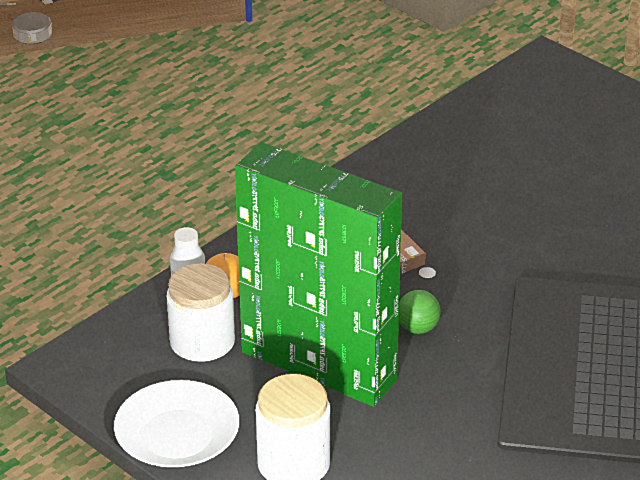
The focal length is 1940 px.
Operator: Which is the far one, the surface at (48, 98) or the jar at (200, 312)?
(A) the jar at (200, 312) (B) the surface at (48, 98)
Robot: B
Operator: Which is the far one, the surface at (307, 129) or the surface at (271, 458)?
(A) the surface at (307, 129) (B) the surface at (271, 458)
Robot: A
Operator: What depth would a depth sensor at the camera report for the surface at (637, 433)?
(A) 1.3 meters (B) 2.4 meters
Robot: B
